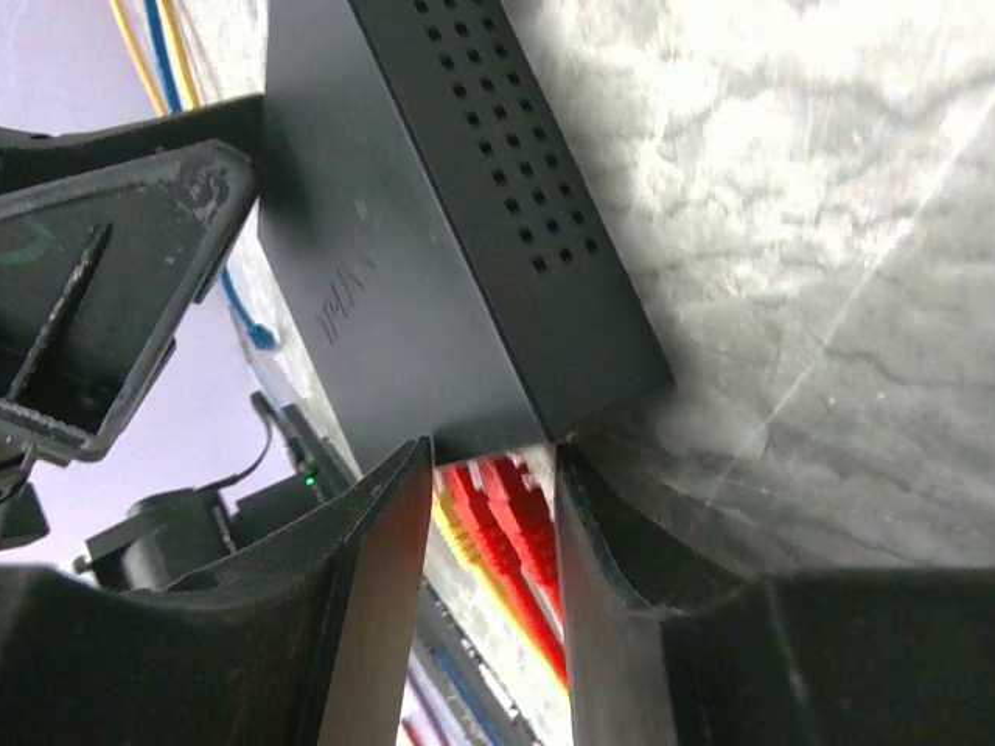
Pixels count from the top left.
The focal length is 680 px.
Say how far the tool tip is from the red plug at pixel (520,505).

Distance is 1.3 cm.

